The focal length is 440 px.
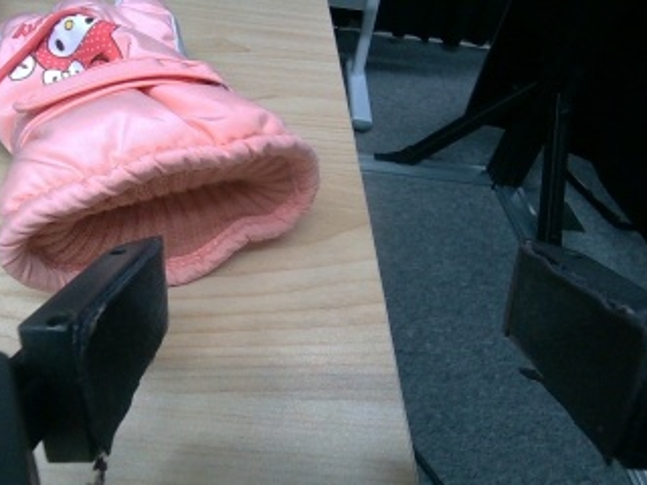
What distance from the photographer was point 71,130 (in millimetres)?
116

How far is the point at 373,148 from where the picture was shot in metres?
1.312

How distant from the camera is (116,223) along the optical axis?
0.420ft

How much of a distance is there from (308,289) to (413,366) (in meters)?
0.719

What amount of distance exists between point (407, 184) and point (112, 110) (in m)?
1.146

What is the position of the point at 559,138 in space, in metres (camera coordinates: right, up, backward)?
(0.559, 0.248, -1.083)

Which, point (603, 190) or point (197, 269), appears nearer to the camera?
point (197, 269)

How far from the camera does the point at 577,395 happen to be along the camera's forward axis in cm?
7.7

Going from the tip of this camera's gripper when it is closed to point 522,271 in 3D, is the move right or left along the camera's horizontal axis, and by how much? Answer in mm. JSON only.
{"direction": "right", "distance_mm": 40}

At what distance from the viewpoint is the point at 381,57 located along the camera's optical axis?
1833mm

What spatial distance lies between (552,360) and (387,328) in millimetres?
71

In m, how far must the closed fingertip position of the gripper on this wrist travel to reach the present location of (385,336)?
0.048

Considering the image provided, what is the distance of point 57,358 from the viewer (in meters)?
0.058

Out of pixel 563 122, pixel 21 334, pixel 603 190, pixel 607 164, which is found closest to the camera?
pixel 21 334

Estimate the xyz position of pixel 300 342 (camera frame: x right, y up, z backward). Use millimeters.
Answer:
(-8, -32, -141)

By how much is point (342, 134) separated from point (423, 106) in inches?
56.69

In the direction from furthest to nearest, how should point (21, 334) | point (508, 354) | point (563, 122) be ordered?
point (563, 122) → point (508, 354) → point (21, 334)

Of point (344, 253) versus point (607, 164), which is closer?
point (344, 253)

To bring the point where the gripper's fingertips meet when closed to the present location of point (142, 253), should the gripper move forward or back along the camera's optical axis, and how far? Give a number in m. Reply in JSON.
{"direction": "back", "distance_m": 0.029}

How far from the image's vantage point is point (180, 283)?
0.488 feet

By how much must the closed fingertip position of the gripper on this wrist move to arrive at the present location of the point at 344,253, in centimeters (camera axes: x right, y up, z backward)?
(0.7, 0.2, -6.0)

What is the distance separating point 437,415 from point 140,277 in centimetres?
77.8

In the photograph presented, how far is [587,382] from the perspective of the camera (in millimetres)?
75

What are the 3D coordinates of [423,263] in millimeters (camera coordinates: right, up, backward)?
(225, -48, -1015)

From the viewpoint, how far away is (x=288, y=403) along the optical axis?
0.414 feet

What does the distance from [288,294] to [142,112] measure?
7.5 centimetres

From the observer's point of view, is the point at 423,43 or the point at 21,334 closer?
the point at 21,334
